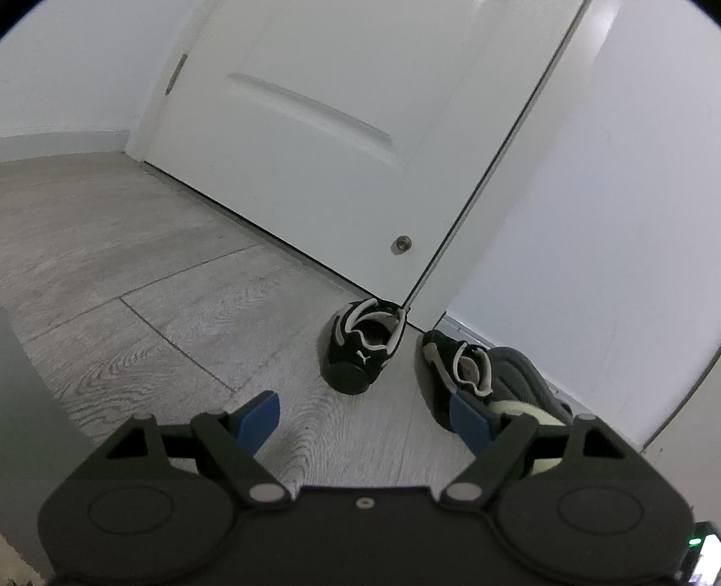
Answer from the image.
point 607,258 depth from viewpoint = 0.544m
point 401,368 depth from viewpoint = 0.539m
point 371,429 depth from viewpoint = 0.393m
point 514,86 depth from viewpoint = 0.460m
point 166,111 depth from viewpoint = 0.641m
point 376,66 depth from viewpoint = 0.509m
